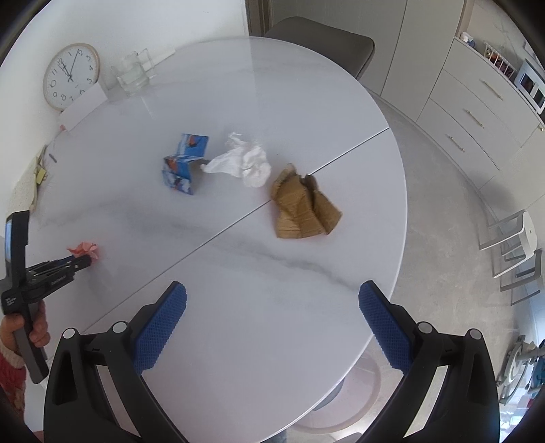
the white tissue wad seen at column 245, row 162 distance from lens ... 25.3 cm
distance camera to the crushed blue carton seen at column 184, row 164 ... 23.4 cm
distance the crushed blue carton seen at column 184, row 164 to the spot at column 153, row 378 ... 27.2 cm
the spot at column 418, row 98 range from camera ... 112.0 cm
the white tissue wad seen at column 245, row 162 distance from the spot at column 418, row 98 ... 172.5 cm
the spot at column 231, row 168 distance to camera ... 25.4 cm
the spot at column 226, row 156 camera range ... 25.0 cm
